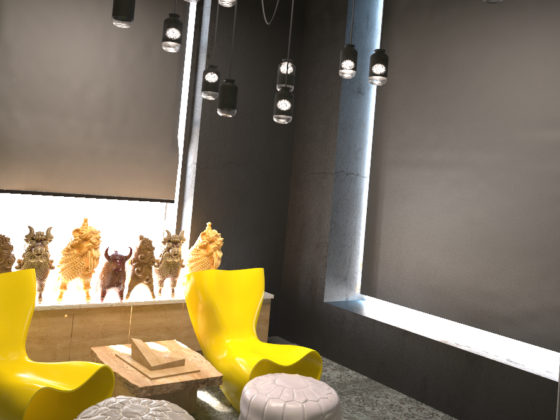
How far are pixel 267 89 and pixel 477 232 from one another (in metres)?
2.45

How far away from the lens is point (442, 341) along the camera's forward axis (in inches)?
167

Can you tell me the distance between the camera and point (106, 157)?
4.89m

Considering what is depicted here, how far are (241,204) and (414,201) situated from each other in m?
1.66

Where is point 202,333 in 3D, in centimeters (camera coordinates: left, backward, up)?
(57, -417, -90)

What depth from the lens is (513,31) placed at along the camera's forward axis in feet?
14.0

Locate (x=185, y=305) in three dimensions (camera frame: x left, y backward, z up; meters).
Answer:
(0.81, -4.80, -0.81)

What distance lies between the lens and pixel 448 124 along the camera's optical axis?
15.6ft

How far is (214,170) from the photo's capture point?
5.29 metres

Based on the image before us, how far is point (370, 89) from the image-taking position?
5460mm

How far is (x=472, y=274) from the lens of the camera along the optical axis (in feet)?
14.8

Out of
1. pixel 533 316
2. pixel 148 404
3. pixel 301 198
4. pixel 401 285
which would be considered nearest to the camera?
pixel 148 404

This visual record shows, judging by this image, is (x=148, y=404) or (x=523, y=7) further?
(x=523, y=7)

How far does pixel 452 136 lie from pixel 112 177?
9.80 feet

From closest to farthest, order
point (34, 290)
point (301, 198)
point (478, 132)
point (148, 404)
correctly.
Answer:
point (148, 404) < point (34, 290) < point (478, 132) < point (301, 198)

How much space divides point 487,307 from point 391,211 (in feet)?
4.12

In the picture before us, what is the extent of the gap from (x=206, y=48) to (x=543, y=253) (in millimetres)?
3342

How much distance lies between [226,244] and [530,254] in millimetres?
2688

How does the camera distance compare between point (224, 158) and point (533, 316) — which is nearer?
point (533, 316)

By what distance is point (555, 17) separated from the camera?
13.1 ft

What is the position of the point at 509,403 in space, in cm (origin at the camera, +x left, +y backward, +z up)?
(-150, -378, -126)

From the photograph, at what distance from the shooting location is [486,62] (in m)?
4.46

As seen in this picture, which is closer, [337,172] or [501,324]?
[501,324]
